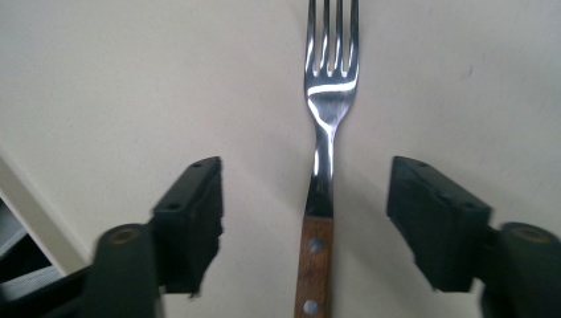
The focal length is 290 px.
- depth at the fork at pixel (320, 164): 0.138 m
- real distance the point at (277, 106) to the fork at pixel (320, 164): 0.037 m
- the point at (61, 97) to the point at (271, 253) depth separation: 0.037 m
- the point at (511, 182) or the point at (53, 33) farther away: The point at (53, 33)
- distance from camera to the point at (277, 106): 0.146 m
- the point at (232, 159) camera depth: 0.150 m
